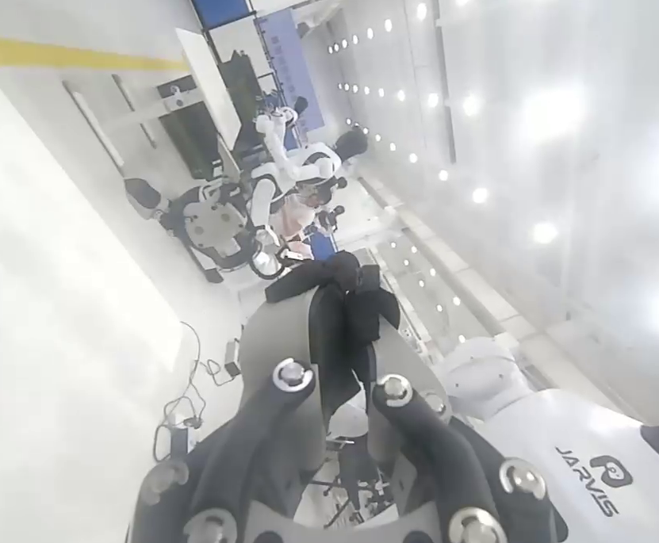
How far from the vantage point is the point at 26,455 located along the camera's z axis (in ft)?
1.219

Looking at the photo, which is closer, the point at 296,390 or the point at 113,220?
the point at 296,390

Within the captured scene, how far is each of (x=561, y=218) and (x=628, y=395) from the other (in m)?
2.519

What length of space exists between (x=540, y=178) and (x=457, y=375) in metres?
5.248

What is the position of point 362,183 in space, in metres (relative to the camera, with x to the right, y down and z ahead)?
(0.686, -1.694, 7.122)

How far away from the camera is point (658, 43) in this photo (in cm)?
328.8

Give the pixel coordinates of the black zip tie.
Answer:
(365, 314)

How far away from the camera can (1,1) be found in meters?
1.792

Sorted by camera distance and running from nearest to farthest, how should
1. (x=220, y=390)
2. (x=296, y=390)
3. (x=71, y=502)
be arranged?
(x=296, y=390), (x=71, y=502), (x=220, y=390)

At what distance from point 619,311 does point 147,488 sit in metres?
5.664

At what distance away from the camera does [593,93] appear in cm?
390.9

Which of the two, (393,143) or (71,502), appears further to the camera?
(393,143)

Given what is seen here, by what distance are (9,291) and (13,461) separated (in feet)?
0.628

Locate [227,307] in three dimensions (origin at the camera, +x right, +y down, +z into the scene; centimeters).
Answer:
(-81.7, 32.0, 294.2)

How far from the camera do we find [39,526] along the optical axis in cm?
35.2

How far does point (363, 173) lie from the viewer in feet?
23.728

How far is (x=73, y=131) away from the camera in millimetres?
1910

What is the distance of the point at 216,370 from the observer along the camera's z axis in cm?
233.3
